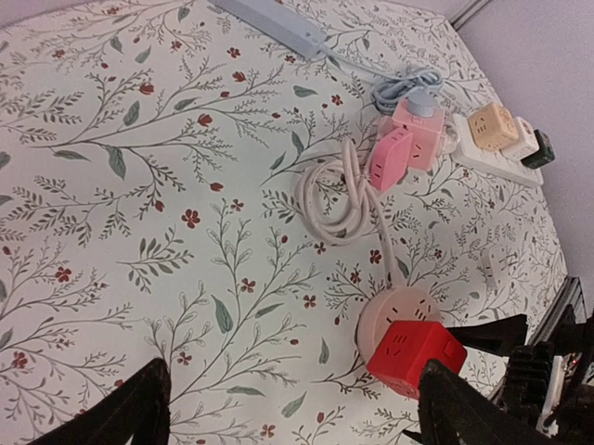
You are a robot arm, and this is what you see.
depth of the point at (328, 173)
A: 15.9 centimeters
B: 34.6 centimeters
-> B
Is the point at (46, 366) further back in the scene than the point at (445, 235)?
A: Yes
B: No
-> B
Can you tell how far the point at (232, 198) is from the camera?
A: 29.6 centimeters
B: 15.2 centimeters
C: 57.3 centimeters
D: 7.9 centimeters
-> A
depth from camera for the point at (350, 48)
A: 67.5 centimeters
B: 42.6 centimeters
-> B
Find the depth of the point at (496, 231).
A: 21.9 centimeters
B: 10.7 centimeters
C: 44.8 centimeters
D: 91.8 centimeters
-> C
